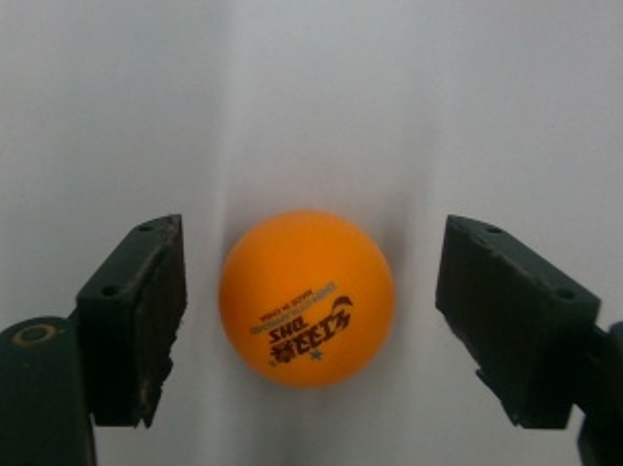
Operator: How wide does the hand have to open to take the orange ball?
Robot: around 1.4 inches
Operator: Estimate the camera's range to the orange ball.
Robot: around 3.5 inches
